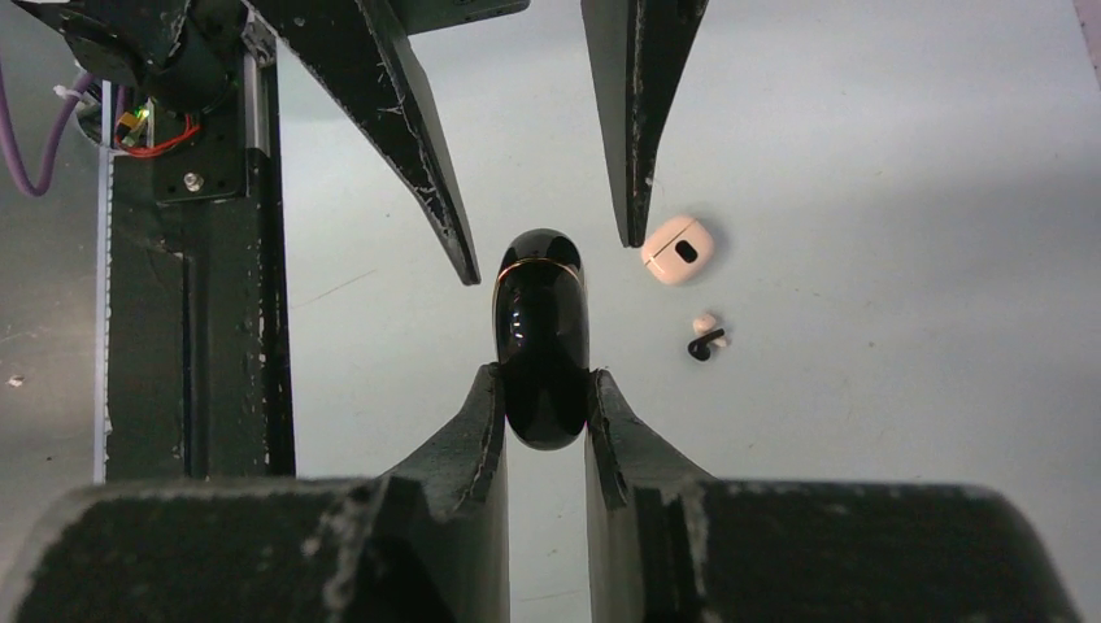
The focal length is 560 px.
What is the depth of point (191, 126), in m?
0.448
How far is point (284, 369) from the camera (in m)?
0.435
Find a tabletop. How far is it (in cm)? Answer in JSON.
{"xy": [910, 195], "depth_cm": 46.0}
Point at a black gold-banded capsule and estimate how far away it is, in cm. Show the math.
Location: (542, 342)
Edges: (494, 342), (588, 336)
Span in the image = sqrt((588 - 494)**2 + (342 - 336)**2) = 94 px
True span ~ 2.2 cm
Distance = focal length * true span / span in the image = 560 * 2.2 / 94 = 13.1 cm
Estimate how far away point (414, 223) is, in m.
0.452
